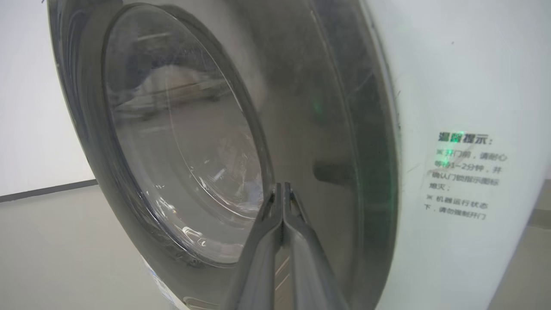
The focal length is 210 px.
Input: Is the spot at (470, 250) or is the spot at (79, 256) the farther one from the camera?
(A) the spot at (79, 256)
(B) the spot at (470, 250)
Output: A
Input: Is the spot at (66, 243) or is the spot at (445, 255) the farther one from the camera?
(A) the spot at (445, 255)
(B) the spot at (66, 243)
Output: B
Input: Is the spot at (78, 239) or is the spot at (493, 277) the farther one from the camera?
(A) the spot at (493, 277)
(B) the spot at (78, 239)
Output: B
